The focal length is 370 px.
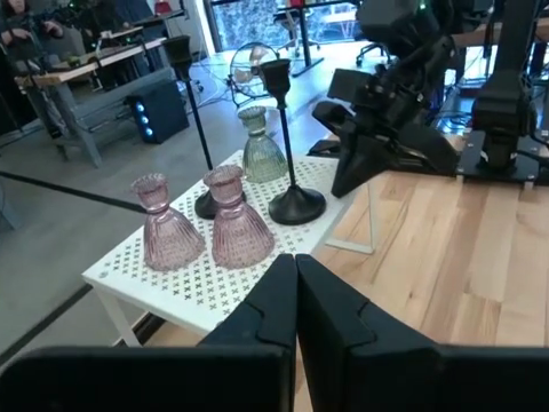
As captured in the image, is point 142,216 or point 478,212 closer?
point 478,212

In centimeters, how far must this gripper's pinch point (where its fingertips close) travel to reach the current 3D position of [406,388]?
6.8

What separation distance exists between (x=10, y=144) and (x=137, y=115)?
2384 millimetres

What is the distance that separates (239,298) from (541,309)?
0.382 metres

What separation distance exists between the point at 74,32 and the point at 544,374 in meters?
4.340

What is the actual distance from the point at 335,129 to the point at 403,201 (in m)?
0.321

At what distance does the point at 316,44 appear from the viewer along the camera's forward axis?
5.349 metres

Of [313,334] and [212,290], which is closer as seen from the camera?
[313,334]

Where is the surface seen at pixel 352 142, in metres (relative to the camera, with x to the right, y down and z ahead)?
(0.087, -0.070, 0.417)

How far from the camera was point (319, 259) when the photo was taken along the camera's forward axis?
2.007 ft

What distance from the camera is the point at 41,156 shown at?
4144 millimetres

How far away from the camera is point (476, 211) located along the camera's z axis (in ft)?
2.116

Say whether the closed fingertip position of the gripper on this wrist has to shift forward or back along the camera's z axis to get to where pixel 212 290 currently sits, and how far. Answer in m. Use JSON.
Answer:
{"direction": "forward", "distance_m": 0.255}

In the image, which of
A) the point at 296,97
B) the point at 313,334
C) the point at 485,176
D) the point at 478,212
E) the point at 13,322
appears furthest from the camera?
the point at 296,97

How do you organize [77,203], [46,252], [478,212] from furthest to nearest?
[77,203]
[46,252]
[478,212]

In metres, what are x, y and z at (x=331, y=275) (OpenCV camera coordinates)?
(0.014, 0.017, 0.091)

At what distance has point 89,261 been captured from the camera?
225.0 centimetres

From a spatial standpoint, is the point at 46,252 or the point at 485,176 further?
the point at 46,252

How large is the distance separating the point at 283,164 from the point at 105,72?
3.749 meters

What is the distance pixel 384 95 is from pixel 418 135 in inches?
2.14

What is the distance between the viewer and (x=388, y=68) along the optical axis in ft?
1.290

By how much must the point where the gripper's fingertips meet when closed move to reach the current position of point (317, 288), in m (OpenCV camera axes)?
(0.003, -0.002, -0.028)

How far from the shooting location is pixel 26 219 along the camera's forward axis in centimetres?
290.2

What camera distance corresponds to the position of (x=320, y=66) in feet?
16.190

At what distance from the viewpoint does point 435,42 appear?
39.2cm

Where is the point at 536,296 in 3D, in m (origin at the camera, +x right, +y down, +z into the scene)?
(0.335, 0.116, 0.479)

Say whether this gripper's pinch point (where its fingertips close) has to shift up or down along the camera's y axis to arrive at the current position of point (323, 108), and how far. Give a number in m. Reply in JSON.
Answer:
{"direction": "up", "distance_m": 0.141}
